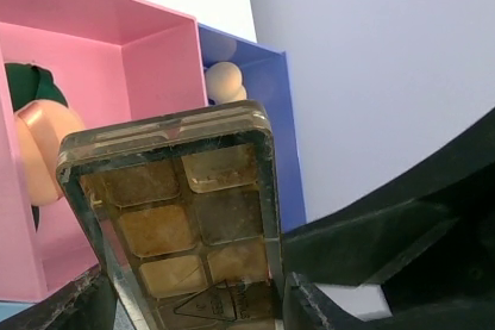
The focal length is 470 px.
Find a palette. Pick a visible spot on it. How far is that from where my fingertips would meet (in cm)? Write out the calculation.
Where the fingertips would meet: pixel (198, 280), depth ≈ 14.9 cm
Palette: pixel (171, 193), depth ≈ 11.9 cm
Ahead = object depth − fingertip depth = 11.9 − 14.9 = -3.0 cm
Right of the fingertips ≈ -0.6 cm
Down from the fingertips ≈ -2.5 cm
Total distance = √(ahead² + right² + down²) = √((-3.0)² + (-0.6)² + (-2.5)²) = 4.0 cm
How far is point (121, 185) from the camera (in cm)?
11.6
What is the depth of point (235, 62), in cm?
46.4
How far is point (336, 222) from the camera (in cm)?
16.8
